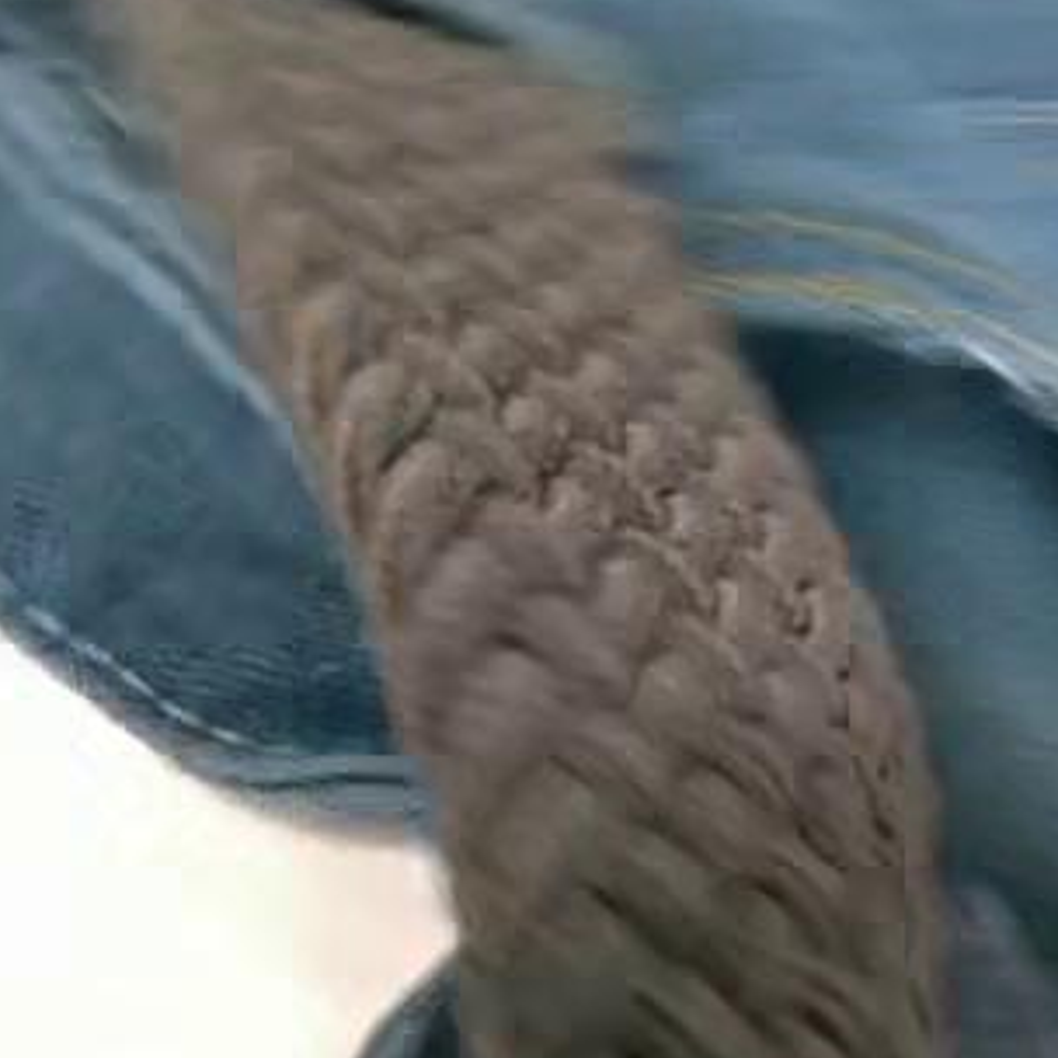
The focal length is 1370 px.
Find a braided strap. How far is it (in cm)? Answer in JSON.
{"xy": [645, 697], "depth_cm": 7.6}
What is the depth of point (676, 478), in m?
0.081
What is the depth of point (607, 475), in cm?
8.0
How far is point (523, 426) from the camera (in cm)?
8.0
